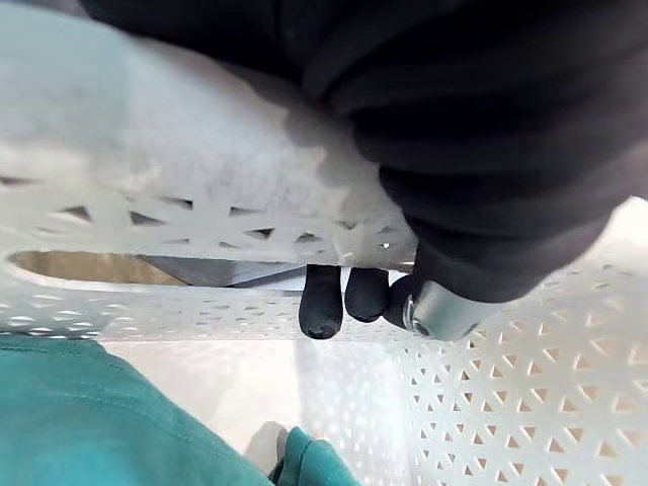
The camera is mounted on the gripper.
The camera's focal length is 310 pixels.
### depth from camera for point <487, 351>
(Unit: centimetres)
17.8 cm

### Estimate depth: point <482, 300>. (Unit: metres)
0.071 m

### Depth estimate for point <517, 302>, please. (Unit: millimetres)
163 mm

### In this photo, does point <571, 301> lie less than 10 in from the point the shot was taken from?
yep

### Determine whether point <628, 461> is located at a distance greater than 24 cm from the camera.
nope

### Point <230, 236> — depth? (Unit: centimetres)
6.6 cm

